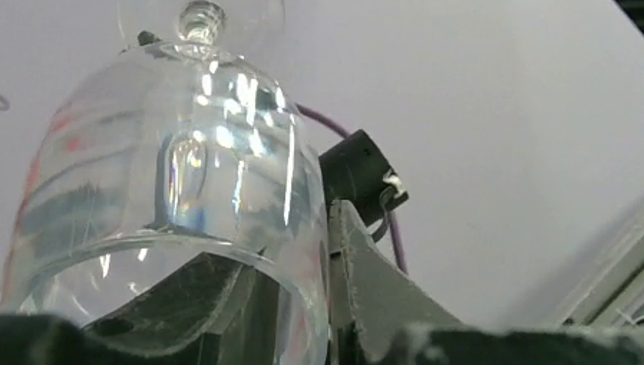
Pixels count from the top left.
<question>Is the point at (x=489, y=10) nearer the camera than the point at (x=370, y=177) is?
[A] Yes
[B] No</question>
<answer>B</answer>
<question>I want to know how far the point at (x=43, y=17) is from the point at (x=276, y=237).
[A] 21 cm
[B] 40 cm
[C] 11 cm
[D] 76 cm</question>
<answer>D</answer>
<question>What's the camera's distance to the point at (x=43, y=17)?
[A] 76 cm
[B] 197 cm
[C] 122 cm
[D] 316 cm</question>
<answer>A</answer>
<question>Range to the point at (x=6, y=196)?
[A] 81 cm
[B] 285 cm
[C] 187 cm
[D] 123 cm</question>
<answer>A</answer>
